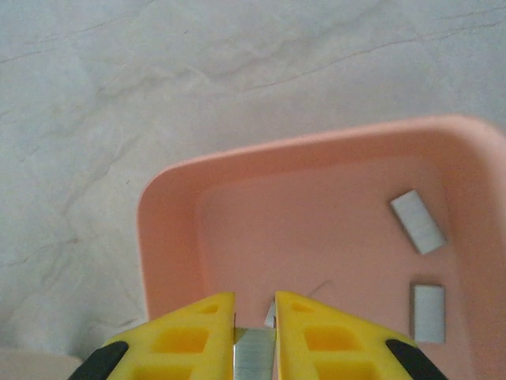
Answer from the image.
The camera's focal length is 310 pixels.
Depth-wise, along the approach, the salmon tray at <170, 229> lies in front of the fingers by 1.8 in.
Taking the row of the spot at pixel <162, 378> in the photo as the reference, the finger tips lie above it.
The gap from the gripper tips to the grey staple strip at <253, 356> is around 0.7 in.
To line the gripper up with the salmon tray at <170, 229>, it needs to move 1.4 in to the left.
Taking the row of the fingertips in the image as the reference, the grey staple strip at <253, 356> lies below it.
